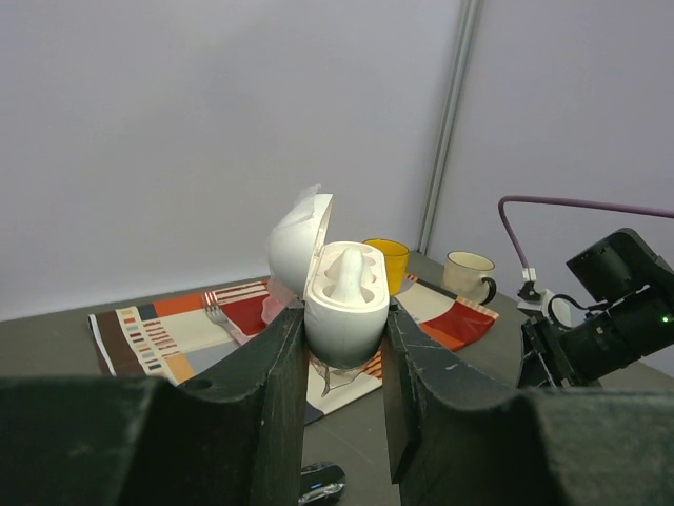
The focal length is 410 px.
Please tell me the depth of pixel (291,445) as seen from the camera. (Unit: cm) 9.2
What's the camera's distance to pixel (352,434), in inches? 17.7
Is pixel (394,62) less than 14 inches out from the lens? No.
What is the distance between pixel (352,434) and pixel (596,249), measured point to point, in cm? 32.1
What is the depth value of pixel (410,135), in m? 0.948
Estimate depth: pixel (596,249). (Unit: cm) 41.1
